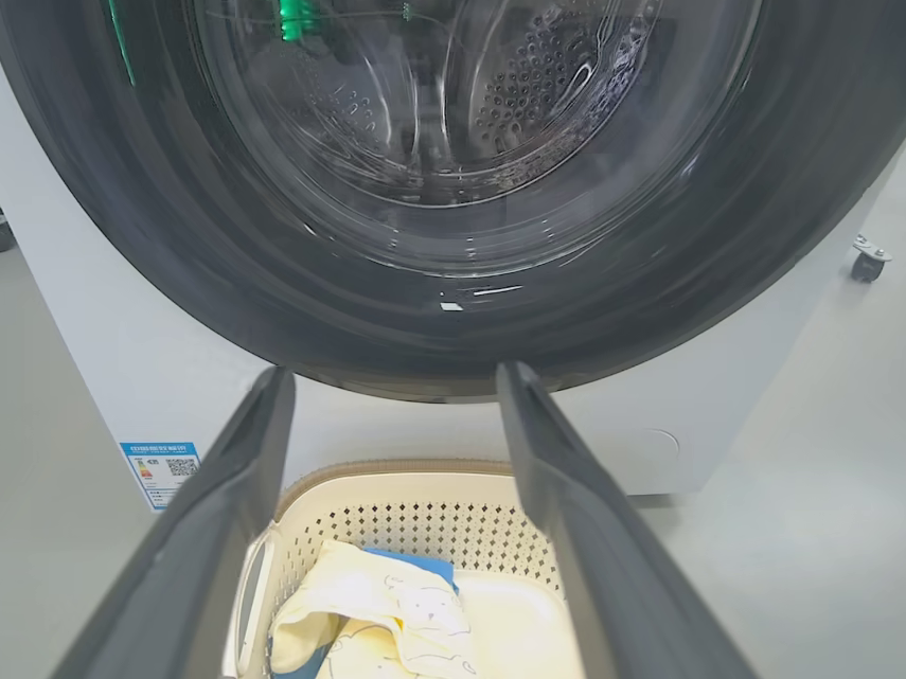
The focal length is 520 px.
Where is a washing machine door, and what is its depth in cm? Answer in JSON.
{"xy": [451, 329], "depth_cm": 36.5}
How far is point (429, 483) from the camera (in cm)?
45.5
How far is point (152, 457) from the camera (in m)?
0.48
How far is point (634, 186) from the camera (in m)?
0.35
